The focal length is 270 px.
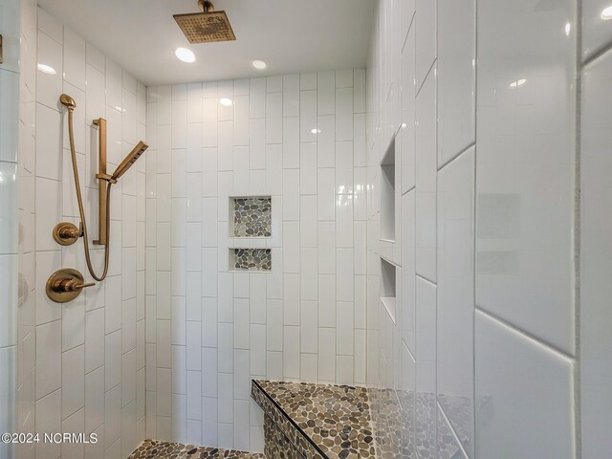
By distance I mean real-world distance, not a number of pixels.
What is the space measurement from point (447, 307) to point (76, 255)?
1.75m

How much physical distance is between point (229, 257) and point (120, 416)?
1183 mm

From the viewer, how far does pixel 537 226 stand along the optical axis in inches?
8.3

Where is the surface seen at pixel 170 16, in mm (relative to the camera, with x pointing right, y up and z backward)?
(-662, 1042, -1302)

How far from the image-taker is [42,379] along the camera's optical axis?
122 cm

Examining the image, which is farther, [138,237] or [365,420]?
[138,237]

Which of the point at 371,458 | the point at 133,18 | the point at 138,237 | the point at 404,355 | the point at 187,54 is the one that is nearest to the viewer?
the point at 404,355

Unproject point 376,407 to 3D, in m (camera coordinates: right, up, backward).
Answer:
(0.31, -0.78, -1.17)

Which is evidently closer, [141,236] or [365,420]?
[365,420]

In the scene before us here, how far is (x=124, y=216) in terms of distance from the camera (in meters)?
1.74

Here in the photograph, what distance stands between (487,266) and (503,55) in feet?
0.68

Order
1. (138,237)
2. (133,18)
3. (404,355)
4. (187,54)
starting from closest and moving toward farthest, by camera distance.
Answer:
(404,355)
(133,18)
(187,54)
(138,237)

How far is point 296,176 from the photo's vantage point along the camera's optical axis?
1.77m

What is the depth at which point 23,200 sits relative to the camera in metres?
1.07

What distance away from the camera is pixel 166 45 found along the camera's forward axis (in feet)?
4.97

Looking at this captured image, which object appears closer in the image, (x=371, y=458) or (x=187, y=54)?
(x=371, y=458)

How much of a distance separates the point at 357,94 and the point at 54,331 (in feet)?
6.92

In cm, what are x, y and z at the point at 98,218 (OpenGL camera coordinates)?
(-119, 6, -153)

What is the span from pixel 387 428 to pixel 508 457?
0.75 meters

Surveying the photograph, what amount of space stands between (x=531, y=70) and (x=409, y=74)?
1.39 ft

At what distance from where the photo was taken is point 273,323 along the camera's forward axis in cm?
177

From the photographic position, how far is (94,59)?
1.53 metres

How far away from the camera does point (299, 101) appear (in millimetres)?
1767
